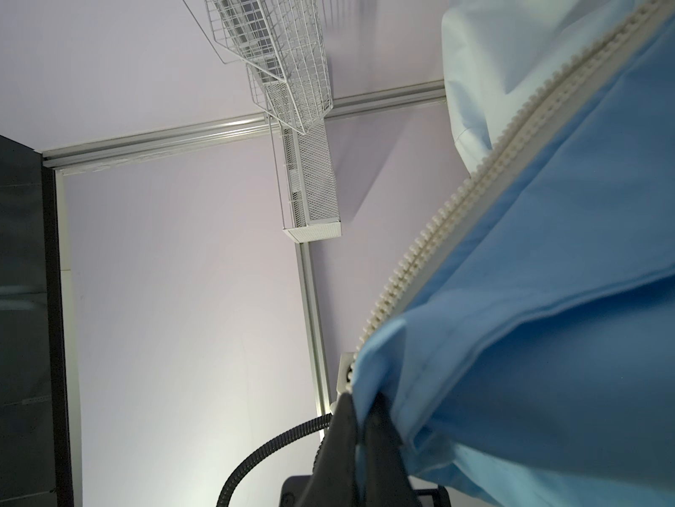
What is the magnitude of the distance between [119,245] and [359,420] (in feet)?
2.640

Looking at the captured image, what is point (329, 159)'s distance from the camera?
1.634 ft

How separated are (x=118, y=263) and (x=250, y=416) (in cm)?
44.6

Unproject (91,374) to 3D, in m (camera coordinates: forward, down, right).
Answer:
(0.683, 0.250, -0.539)

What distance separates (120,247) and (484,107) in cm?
78.7

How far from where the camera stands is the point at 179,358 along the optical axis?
66.3 cm

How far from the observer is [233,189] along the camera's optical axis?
0.683 m

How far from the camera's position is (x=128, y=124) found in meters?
0.641

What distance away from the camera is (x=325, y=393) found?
1.963 ft

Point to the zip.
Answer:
(431,240)

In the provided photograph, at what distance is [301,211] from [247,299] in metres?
0.219

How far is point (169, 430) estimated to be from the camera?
2.137ft

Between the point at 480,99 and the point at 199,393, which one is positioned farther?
the point at 199,393

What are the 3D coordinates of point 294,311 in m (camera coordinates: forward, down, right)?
(0.642, 0.118, -0.092)

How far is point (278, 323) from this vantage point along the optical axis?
64.4 cm

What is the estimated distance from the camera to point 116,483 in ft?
2.147

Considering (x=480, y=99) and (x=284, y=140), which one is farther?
(x=284, y=140)

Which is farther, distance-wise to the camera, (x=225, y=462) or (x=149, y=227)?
(x=149, y=227)
